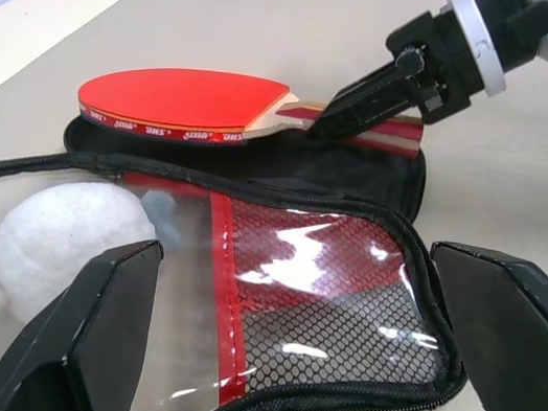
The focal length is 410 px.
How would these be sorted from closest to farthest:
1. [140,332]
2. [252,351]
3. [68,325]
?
1. [68,325]
2. [140,332]
3. [252,351]

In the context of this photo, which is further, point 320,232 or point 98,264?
point 320,232

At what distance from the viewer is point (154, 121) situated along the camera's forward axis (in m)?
0.245

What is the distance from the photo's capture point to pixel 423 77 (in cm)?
23.1

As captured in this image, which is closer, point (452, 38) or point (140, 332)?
point (140, 332)

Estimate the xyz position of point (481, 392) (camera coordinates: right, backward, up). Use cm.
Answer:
(4.1, -8.1, -3.7)

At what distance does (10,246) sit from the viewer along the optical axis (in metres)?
0.172

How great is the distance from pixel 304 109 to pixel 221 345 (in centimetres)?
17.0

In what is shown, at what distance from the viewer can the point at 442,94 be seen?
0.767 feet

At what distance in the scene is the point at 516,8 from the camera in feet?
0.703

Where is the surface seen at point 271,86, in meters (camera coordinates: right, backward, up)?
(-0.002, -0.312, 0.090)

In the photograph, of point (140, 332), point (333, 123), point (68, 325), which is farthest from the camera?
point (333, 123)

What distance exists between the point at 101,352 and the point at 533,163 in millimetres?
325

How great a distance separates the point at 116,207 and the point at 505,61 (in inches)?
8.37

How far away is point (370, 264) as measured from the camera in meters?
0.206

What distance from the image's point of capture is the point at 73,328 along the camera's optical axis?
6.1cm

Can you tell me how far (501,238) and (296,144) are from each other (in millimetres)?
143

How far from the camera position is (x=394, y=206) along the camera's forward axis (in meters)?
0.261

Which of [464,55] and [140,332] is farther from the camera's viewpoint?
[464,55]

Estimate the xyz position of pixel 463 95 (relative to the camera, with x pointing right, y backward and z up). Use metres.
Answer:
(0.105, -0.230, 0.061)

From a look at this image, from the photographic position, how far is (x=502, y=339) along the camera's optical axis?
0.074m

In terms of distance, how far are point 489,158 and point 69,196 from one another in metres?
0.281

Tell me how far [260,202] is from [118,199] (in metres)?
0.072
